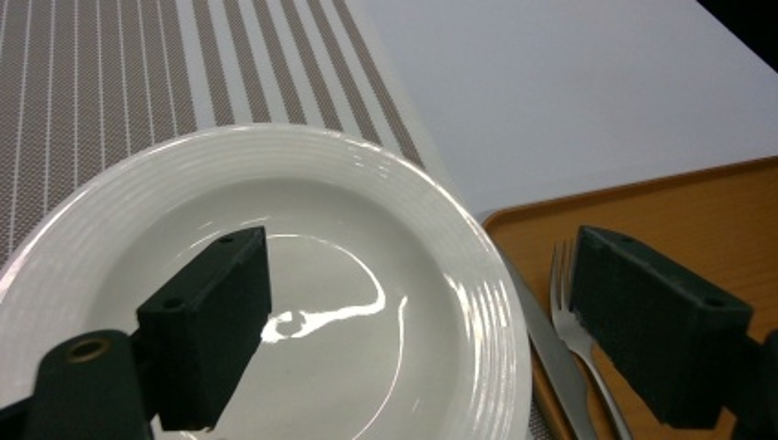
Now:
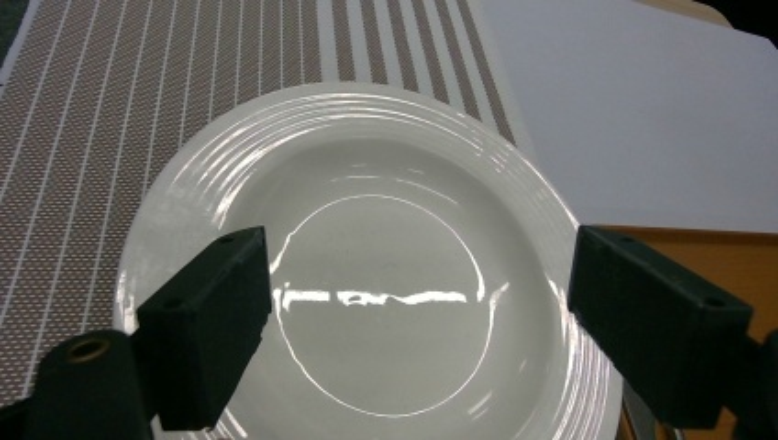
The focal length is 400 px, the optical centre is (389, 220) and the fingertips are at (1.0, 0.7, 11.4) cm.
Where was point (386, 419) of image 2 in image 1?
out of view
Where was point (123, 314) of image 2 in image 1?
out of view
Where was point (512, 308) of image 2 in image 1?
[418, 318]
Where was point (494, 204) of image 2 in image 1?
[385, 216]
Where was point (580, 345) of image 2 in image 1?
[486, 346]
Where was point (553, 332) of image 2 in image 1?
[458, 336]
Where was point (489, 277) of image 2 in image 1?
[391, 291]
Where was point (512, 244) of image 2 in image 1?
[409, 253]
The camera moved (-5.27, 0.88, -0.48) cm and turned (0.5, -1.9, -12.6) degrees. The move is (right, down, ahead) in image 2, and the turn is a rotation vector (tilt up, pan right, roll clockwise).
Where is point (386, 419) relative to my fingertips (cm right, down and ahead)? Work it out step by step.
In image 1: out of view, so can't triangulate
Estimated depth ≈ 16.3 cm
Right of the camera = (x − centre x) × depth ÷ focal length = (386 − 389) × 16.3 ÷ 400 = -0.1 cm
Down from the camera = (y − centre y) × depth ÷ focal length = (419 − 220) × 16.3 ÷ 400 = 8.1 cm
Offset = (right, down, depth) − fingertips = (-0.1, 8.1, 16.3) − (1.0, 0.7, 11.4) = (-1.1, 7.4, 4.9) cm
Between the fingers? no
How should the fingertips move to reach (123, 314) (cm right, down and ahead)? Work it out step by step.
In image 1: out of view, so can't triangulate
Estimated depth ≈ 12.9 cm
Right of the camera = (x − centre x) × depth ÷ focal length = (123 − 389) × 12.9 ÷ 400 = -8.6 cm
Down from the camera = (y − centre y) × depth ÷ focal length = (314 − 220) × 12.9 ÷ 400 = 3.0 cm
Offset = (right, down, depth) − fingertips = (-8.6, 3.0, 12.9) − (1.0, 0.7, 11.4) = (-9.6, 2.3, 1.5) cm
Between the fingers? no
